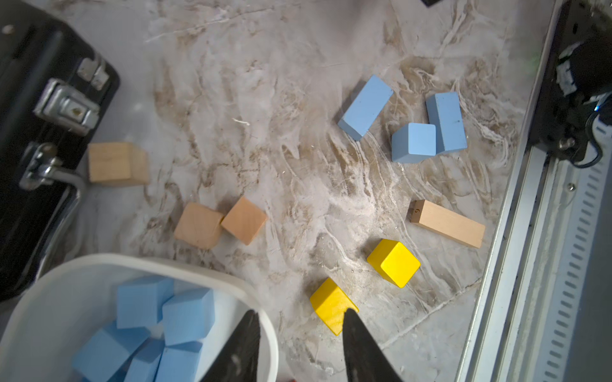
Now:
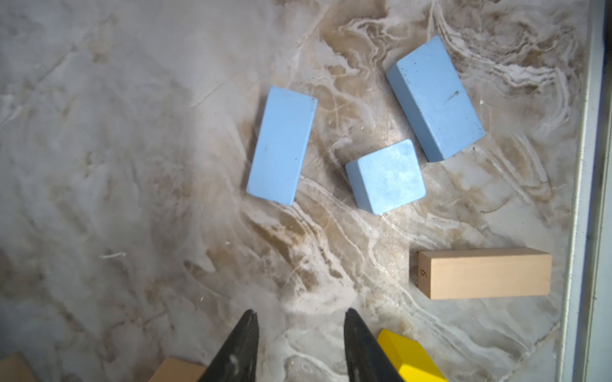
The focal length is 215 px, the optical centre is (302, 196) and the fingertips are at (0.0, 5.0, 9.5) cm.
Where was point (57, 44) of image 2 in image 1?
[265, 2]
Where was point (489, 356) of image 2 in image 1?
[438, 284]
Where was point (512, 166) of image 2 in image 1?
[475, 176]
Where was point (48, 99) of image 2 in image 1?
[246, 23]
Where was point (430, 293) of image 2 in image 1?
[419, 220]
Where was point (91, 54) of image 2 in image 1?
[281, 15]
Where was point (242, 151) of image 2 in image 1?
[340, 101]
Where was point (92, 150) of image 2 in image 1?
[257, 60]
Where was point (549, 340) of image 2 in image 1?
[473, 288]
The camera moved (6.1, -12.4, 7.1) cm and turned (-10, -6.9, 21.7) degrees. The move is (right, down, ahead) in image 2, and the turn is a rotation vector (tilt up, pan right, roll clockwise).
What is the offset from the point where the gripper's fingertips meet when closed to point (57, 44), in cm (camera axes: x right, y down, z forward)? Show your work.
In image 1: (265, 2)
Lens distortion: small
Without the rotation = (265, 2) rotated by (10, 6.9, -21.7) degrees = (200, -40)
Shift in x = 200 - 57 = 143 px
Pixels from centre = 200 - 302 = -102 px
Depth = (focal length · move right - pixels from centre · move ahead) / shift = (215 · 6.1 - (-102) · 7.1) / 143 = (1311.5 - (-724.2)) / 143 = 2035.7 / 143 = 14.2 cm
Right of the camera ≈ -16.2 cm
Down from the camera ≈ -9.5 cm
Offset = (right, down, depth) - fingertips = (-16.2, -9.5, 14.2) - (0.0, 5.0, 9.5) = (-16.2, -14.5, 4.7) cm
Between the fingers? no
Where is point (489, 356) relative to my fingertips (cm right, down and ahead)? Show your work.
In image 1: (438, 284)
Lens distortion: small
Without the rotation = (438, 284) rotated by (10, 6.9, -21.7) degrees = (489, 186)
Shift in y = 186 - 356 = -170 px
Pixels from centre = 186 - 196 = -10 px
Depth = (focal length · move down - pixels from centre · move ahead) / shift = (215 · (-12.4) - (-10) · 7.1) / (-170) = (-2666 - (-71)) / (-170) = -2595 / (-170) = 15.3 cm
Right of the camera ≈ 13.4 cm
Down from the camera ≈ 10.7 cm
Offset = (right, down, depth) - fingertips = (13.4, 10.7, 15.3) - (0.0, 5.0, 9.5) = (13.4, 5.7, 5.8) cm
Between the fingers? no
